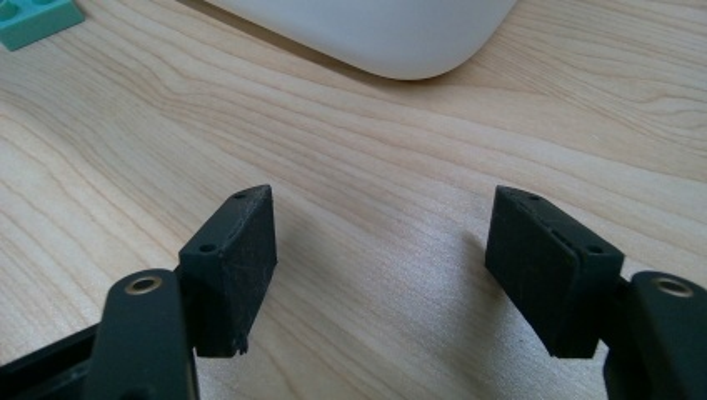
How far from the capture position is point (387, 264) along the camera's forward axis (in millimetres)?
105

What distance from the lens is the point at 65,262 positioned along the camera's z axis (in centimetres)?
10.5

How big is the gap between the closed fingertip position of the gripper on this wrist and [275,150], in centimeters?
4.4

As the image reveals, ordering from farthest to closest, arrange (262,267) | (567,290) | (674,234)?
1. (674,234)
2. (262,267)
3. (567,290)

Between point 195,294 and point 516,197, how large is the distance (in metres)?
0.07

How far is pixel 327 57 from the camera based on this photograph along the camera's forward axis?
0.481ft

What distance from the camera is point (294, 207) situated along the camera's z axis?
0.373 feet

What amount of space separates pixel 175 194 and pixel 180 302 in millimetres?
68

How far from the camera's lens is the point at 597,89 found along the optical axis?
13.9 cm

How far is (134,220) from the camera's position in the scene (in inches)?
4.39

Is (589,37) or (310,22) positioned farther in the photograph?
(589,37)

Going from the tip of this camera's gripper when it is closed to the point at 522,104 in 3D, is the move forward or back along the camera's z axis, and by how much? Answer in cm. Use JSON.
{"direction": "forward", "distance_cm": 2.3}

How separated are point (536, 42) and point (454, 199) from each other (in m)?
0.09

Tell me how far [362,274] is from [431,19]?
0.08 metres

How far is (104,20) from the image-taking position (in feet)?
0.52

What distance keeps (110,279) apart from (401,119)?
10.5 cm

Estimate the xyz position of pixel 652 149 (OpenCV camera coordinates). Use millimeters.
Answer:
(105, -18, 125)

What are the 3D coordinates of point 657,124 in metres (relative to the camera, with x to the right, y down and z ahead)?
(0.111, -0.027, 0.131)

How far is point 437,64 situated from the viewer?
124mm

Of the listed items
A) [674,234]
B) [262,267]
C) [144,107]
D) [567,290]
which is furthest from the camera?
[144,107]

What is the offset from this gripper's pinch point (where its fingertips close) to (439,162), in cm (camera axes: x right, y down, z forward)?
(2.0, -1.9, 1.0)

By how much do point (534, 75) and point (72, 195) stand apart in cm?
17.1

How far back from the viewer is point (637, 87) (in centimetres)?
13.9

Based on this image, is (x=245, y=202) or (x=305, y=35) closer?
(x=245, y=202)

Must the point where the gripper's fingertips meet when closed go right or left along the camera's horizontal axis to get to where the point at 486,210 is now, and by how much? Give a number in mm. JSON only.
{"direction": "right", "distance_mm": 33}

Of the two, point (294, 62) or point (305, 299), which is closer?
point (305, 299)

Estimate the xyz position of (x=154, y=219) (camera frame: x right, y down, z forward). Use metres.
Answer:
(-0.061, 0.006, 0.112)
